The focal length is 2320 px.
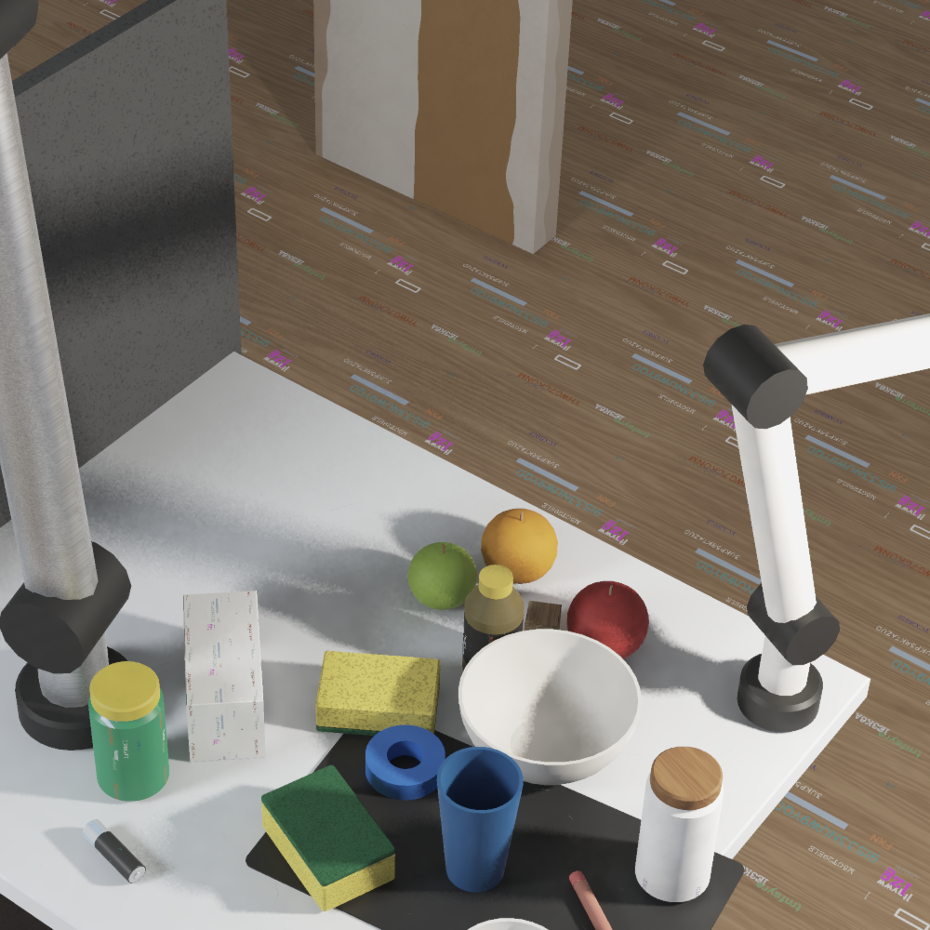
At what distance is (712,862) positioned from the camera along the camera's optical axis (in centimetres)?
194.5

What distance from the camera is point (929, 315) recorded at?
1.874m

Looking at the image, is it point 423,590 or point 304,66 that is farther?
point 304,66

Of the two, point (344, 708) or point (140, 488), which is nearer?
point (344, 708)

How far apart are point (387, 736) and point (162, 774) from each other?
19.7 cm

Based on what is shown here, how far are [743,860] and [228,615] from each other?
1.057 m

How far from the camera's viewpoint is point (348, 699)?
2.022 m

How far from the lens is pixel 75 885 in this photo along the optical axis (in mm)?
1909

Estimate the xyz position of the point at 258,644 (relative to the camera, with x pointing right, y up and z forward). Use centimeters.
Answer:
(-18.0, -15.7, 201.8)

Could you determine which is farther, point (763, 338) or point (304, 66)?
point (304, 66)

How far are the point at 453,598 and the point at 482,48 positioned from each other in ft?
5.471

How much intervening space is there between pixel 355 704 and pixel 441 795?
19.6 cm

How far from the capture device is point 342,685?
2.034m

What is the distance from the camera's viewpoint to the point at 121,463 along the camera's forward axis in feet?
7.535

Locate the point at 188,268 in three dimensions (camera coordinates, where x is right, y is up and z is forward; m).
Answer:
(-0.275, 0.195, 2.299)

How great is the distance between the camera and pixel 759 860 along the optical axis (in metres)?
2.870

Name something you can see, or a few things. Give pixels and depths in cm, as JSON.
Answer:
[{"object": "cup", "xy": [478, 815], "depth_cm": 183.2}, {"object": "sponge", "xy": [376, 693], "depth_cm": 202.9}]

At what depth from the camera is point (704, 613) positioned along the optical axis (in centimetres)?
216.7
